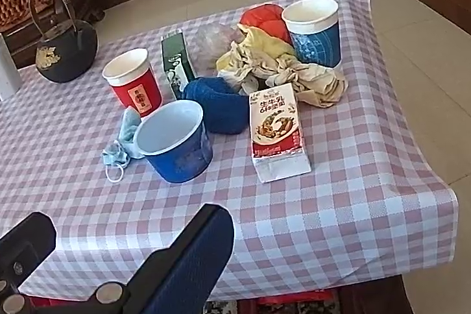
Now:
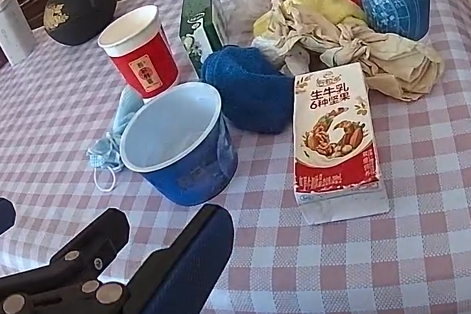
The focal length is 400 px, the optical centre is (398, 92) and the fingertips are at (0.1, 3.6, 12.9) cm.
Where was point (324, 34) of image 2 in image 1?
[267, 65]
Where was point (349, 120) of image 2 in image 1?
[284, 116]
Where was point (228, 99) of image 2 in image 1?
[205, 110]
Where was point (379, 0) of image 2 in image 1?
[303, 41]
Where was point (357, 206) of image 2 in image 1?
[291, 168]
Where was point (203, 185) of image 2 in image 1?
[191, 165]
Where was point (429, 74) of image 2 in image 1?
[338, 88]
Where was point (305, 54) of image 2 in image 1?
[254, 81]
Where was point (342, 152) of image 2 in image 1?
[280, 135]
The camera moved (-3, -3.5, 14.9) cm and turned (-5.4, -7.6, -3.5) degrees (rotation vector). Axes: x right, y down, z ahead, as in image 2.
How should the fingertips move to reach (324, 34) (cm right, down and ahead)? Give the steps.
Match in image 1: (267, 65)
Lens distortion: small
Without the rotation = (267, 65) rotated by (5.4, 7.6, 3.5) degrees = (325, 22)
Disparity in y = 22 - 34 = -12 px
Pixels from centre = 22 - 92 = -70 px
Depth = (focal length * move down - pixels from centre * move ahead) / disparity = (400 * (-3.5) - (-70) * 14.9) / (-12) = (-1400 - (-1043)) / (-12) = -357 / (-12) = 29.8 cm
Right of the camera = (x - centre x) * depth / focal length = (324 - 398) * 29.8 / 400 = -5.5 cm
Down from the camera = (y - centre y) * depth / focal length = (34 - 92) * 29.8 / 400 = -4.3 cm
Offset = (right, down, depth) - fingertips = (-5.5, -4.3, 29.8) - (0.1, 3.6, 12.9) = (-5.6, -7.9, 16.9) cm
Between the fingers? no
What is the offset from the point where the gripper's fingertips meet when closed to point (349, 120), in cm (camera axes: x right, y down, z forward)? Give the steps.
Match in image 1: (284, 116)
Lens distortion: small
Without the rotation = (284, 116) rotated by (5.4, 7.6, 3.5) degrees = (340, 73)
Disparity in y = 73 - 120 = -47 px
Pixels from centre = 73 - 92 = -19 px
Depth = (focal length * move down - pixels from centre * move ahead) / disparity = (400 * (-3.5) - (-19) * 14.9) / (-47) = (-1400 - (-283.1)) / (-47) = -1116.9 / (-47) = 23.8 cm
Right of the camera = (x - centre x) * depth / focal length = (349 - 398) * 23.8 / 400 = -2.9 cm
Down from the camera = (y - centre y) * depth / focal length = (120 - 92) * 23.8 / 400 = 1.7 cm
Offset = (right, down, depth) - fingertips = (-2.9, 1.7, 23.8) - (0.1, 3.6, 12.9) = (-3.0, -1.9, 10.9) cm
Between the fingers? no
